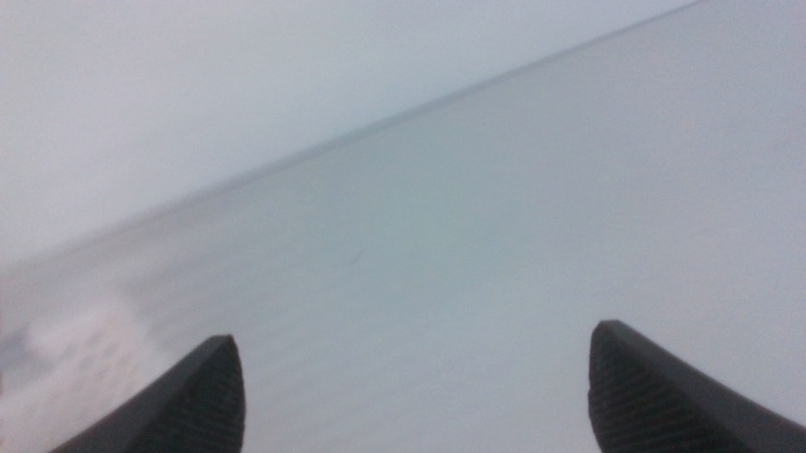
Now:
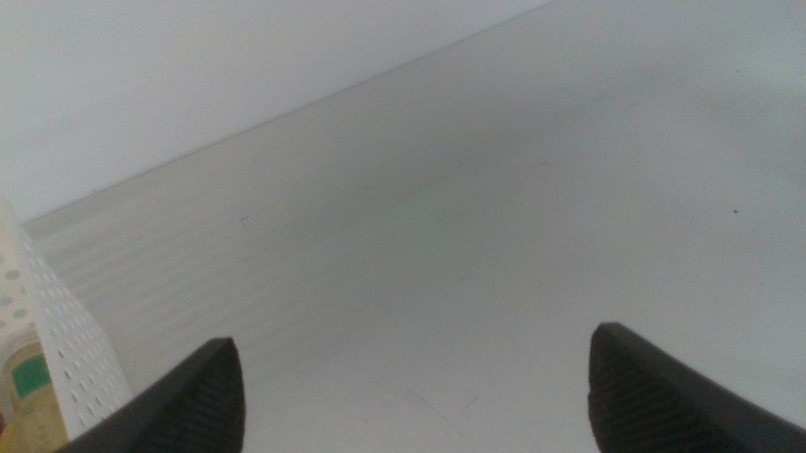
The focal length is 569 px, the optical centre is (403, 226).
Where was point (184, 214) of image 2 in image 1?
[298, 238]
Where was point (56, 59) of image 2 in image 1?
[170, 72]
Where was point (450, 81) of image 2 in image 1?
[606, 90]
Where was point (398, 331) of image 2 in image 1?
[547, 435]
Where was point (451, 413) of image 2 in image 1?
out of view
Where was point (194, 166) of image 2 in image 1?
[306, 175]
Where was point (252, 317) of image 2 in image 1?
[379, 387]
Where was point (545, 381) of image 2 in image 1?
out of view
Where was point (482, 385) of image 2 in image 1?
out of view
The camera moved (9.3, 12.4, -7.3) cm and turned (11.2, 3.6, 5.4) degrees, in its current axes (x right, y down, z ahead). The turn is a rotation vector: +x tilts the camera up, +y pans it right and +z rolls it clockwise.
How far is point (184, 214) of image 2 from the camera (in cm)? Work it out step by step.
Match in image 1: (298, 238)
Lens distortion: small
Without the rotation = (298, 238) rotated by (-11.2, -3.6, -5.4) degrees = (264, 364)
Shift in y = 364 − 214 = 150 px
Pixels from centre = 364 − 226 = 138 px
Depth = (focal length × move down − pixels from centre × move ahead) / shift = (569 × 12.4 − 138 × (-7.3)) / 150 = (7055.6 − (-1007.4)) / 150 = 8063 / 150 = 53.8 cm
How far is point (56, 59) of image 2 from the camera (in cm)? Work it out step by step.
Match in image 1: (170, 72)
Lens distortion: small
Without the rotation = (170, 72) rotated by (-11.2, -3.6, -5.4) degrees = (126, 208)
Shift in y = 208 − 59 = 149 px
Pixels from centre = 208 − 226 = -18 px
Depth = (focal length × move down − pixels from centre × move ahead) / shift = (569 × 12.4 − (-18) × (-7.3)) / 149 = (7055.6 − 131.4) / 149 = 6924.2 / 149 = 46.5 cm
